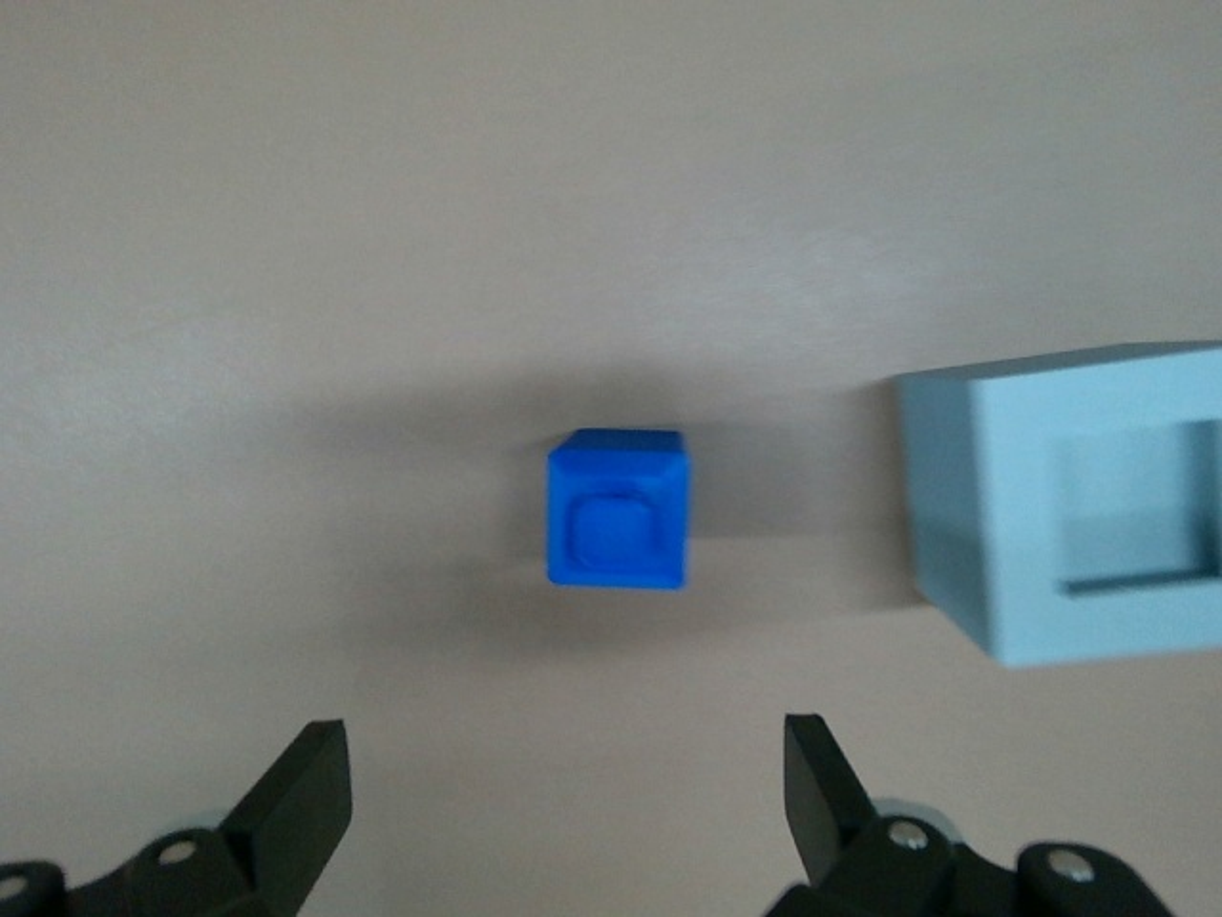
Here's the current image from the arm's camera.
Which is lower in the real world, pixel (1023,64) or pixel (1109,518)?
Of pixel (1023,64) and pixel (1109,518), pixel (1023,64) is lower.
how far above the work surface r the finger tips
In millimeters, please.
The tool tip's height over the work surface is 154 mm.
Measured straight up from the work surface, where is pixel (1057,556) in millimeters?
Measured up from the work surface, pixel (1057,556) is at 77 mm.
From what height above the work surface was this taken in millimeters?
The lens's height over the work surface is 300 mm.
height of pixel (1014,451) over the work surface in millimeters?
Measured up from the work surface, pixel (1014,451) is at 77 mm.
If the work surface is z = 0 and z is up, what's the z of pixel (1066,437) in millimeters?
Relative to the work surface, the height of pixel (1066,437) is 77 mm.
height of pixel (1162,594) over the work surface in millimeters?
Relative to the work surface, the height of pixel (1162,594) is 78 mm.
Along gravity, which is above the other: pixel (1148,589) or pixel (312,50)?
Of pixel (1148,589) and pixel (312,50), pixel (1148,589) is higher.
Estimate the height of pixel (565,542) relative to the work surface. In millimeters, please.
Measured up from the work surface, pixel (565,542) is at 68 mm.
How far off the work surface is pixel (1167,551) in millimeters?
Pixel (1167,551) is 66 mm above the work surface.
